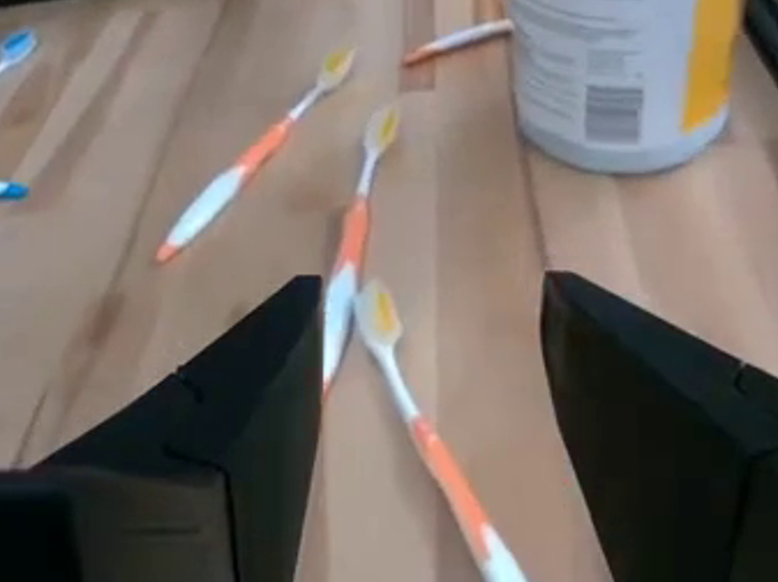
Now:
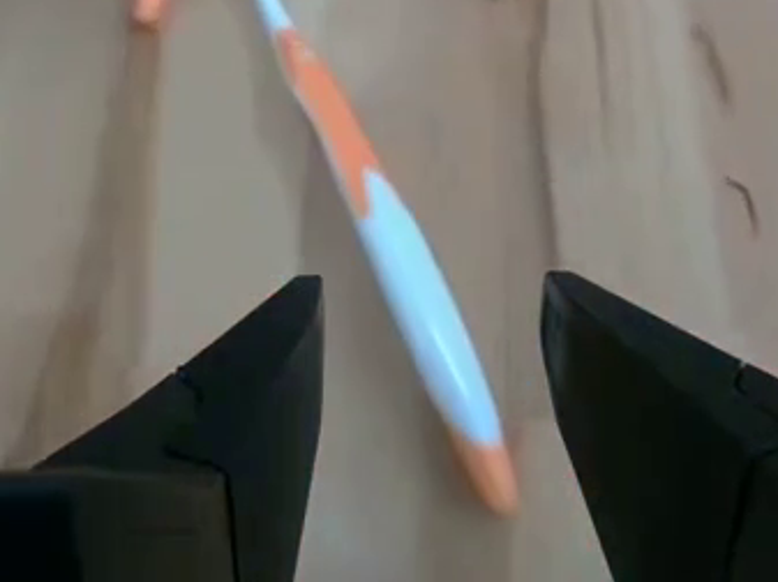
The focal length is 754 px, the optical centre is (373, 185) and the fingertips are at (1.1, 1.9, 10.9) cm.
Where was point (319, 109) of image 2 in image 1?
[447, 481]
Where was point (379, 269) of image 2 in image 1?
out of view
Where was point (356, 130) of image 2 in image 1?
[469, 492]
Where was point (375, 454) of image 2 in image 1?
out of view
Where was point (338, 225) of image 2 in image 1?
[462, 564]
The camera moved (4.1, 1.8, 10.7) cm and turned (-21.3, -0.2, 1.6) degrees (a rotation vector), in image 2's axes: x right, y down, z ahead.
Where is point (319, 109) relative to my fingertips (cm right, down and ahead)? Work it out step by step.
In image 1: (447, 481)
Lens distortion: small
Corrected for the turn = (447, 481) rotated by (21.3, 0.2, -1.6) degrees = (448, 185)
Disparity in x = 448 - 319 = 129 px
Pixels from centre = 448 - 373 = 75 px
Depth = (focal length * move right - pixels from centre * move ahead) / disparity = (754 * 4.1 - 75 * 10.7) / 129 = (3091.4 - 802.5) / 129 = 2288.9 / 129 = 17.7 cm
Right of the camera = (x - centre x) * depth / focal length = (319 - 373) * 17.7 / 754 = -1.3 cm
Down from the camera = (y - centre y) * depth / focal length = (109 - 185) * 17.7 / 754 = -1.8 cm
From the fingertips = (right, down, depth) - fingertips = (-1.3, -1.8, 17.7) - (1.1, 1.9, 10.9) = (-2.4, -3.7, 6.8) cm
If I closed now, would that point be between the fingertips? no
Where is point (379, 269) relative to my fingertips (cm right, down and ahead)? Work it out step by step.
In image 1: out of view, so can't triangulate
Depth by eye: about 15.7 cm
Right of the camera = (x - centre x) * depth / focal length = (379 - 373) * 15.7 / 754 = 0.1 cm
Down from the camera = (y - centre y) * depth / focal length = (269 - 185) * 15.7 / 754 = 1.7 cm
From the fingertips = (right, down, depth) - fingertips = (0.1, 1.7, 15.7) - (1.1, 1.9, 10.9) = (-1.0, -0.2, 4.8) cm
If I closed now, would that point be between the fingertips? no
